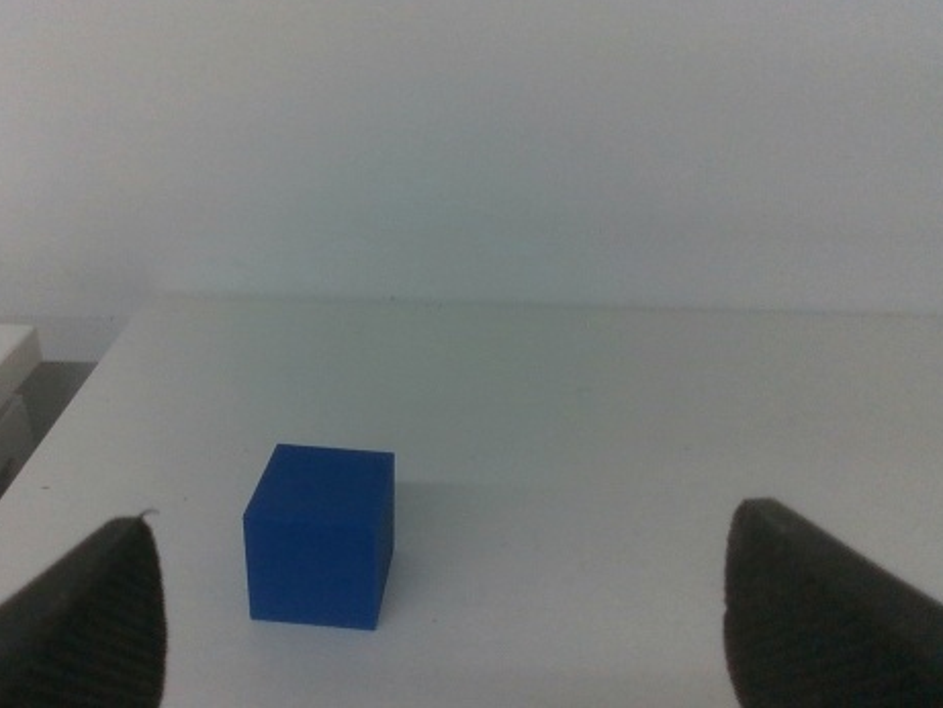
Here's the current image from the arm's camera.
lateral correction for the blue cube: Left
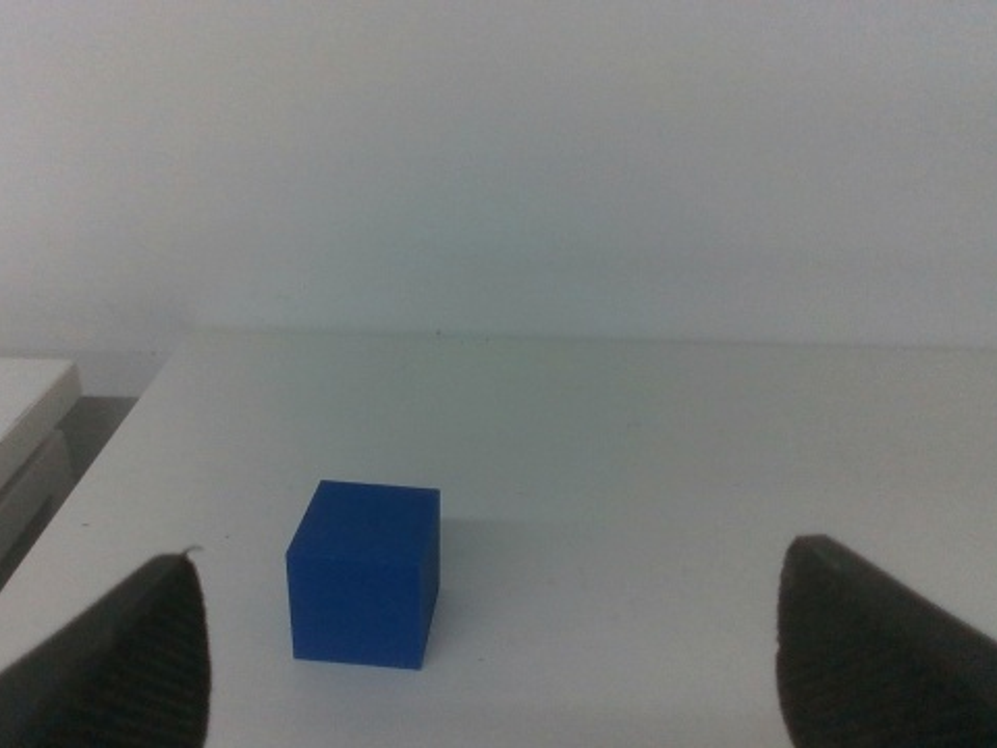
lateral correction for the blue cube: Left
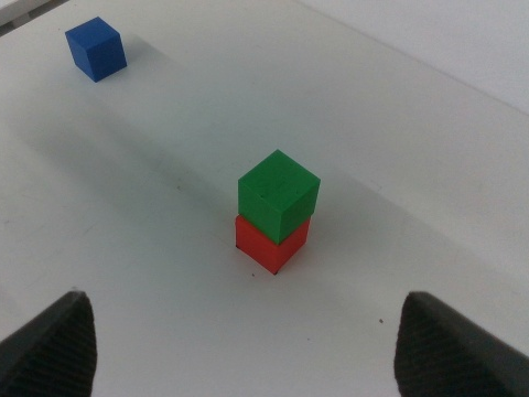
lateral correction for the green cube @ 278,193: Right
